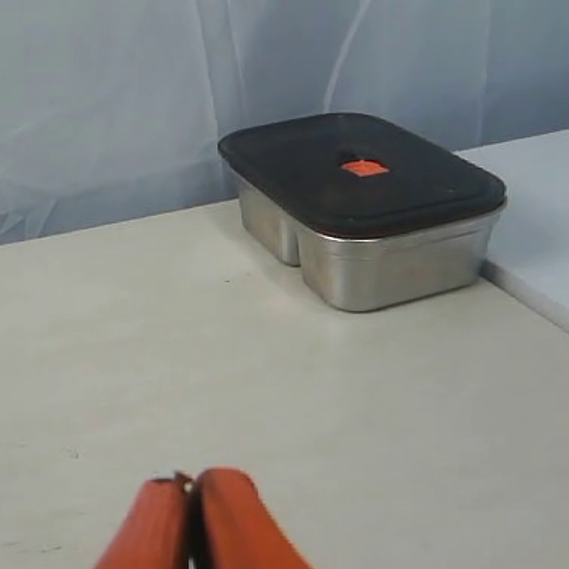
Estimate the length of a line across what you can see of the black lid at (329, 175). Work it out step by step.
True span ≈ 18.4 cm
Opposite edges: (240, 175), (494, 175)
Span in the image = 494 - 240 = 254 px
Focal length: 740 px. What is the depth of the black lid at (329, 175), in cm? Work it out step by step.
Distance = focal length * true span / span in the image = 740 * 18.4 / 254 = 53.6 cm
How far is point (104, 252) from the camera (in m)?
0.629
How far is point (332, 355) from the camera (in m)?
0.468
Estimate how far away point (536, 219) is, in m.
0.589
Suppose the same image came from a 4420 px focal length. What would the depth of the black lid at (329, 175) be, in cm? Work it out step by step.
Distance = focal length * true span / span in the image = 4420 * 18.4 / 254 = 320.2 cm
